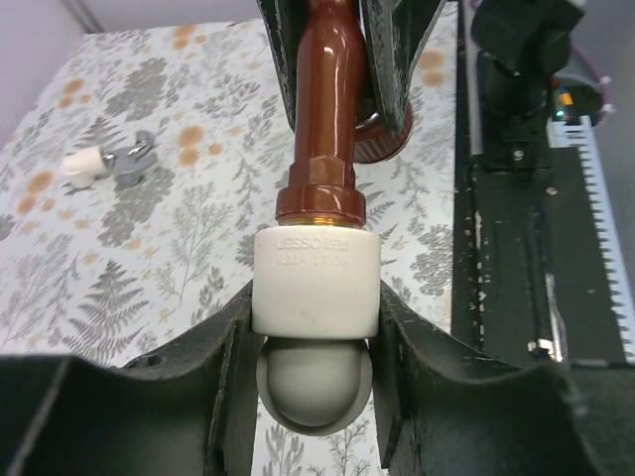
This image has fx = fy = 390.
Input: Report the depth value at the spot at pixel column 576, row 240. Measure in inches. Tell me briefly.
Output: Roughly 14.7 inches from the viewpoint.
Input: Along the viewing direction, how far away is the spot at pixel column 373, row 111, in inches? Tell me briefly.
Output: It's roughly 5.4 inches from the lens.
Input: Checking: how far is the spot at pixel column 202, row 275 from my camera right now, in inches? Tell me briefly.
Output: Somewhere near 17.3 inches.
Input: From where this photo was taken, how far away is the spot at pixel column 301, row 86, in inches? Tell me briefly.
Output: The spot at pixel column 301, row 86 sits about 4.7 inches away.
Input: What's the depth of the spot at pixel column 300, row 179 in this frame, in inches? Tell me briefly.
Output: About 4.4 inches from the camera.
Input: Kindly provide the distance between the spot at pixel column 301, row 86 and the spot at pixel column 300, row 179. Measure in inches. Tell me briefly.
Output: Estimated: 1.2 inches.
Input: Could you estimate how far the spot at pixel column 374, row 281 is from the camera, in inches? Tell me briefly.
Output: Depth: 4.2 inches.
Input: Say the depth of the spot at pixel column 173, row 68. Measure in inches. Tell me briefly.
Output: That's 25.5 inches.
